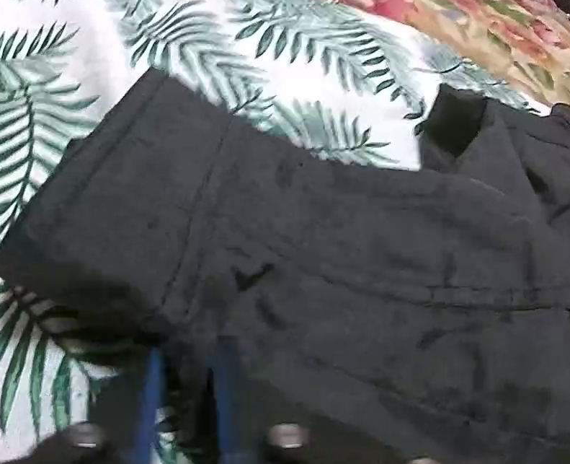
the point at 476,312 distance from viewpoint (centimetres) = 15.4
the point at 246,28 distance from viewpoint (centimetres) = 26.1
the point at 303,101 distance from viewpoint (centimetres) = 23.2
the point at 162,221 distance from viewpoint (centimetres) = 12.0
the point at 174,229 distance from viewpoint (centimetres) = 12.1
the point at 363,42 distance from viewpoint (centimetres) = 31.5
